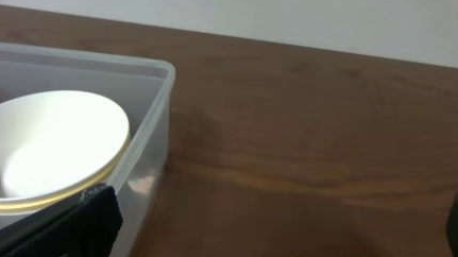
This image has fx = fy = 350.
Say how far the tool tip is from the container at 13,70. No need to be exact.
From the end effector fingertips to the container at 13,70 it is 31 centimetres.

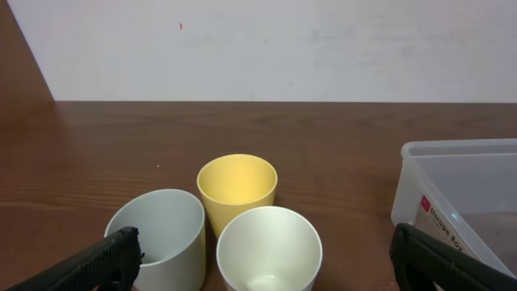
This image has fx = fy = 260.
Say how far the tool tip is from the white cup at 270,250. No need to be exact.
From the end effector fingertips to the white cup at 270,250 it is 15 centimetres.

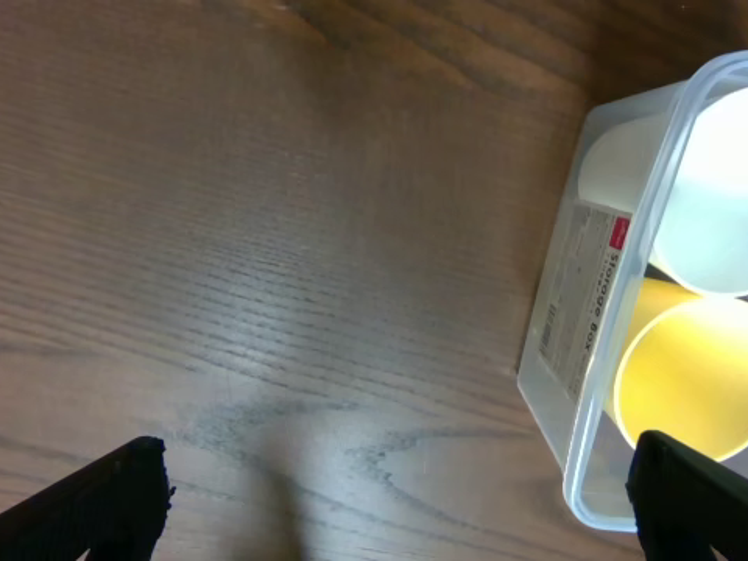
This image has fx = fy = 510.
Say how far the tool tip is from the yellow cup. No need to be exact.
From the end effector fingertips to the yellow cup it is 21 centimetres.

